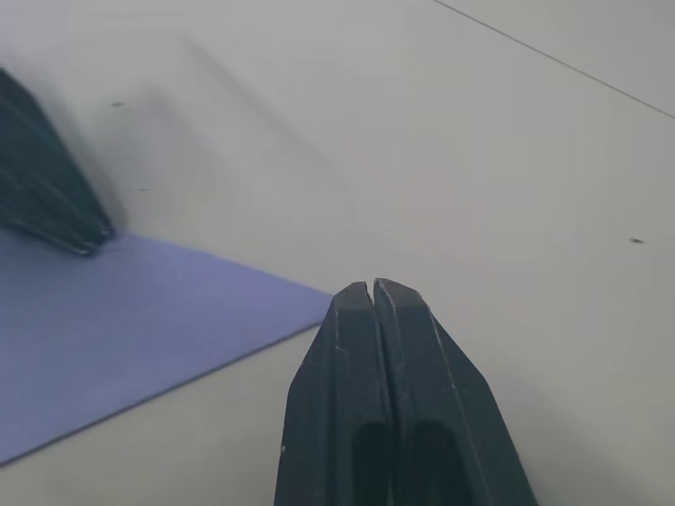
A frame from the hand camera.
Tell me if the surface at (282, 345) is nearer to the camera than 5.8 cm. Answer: no
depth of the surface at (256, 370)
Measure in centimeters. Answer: Around 9.7 cm.
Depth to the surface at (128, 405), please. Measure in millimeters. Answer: I'd estimate 92 mm.
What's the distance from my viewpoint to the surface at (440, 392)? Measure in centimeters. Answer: About 6.0 cm.
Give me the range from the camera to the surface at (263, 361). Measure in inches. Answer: 3.9 in or so.
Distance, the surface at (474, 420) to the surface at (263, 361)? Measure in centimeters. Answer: Roughly 5.4 cm in a straight line.
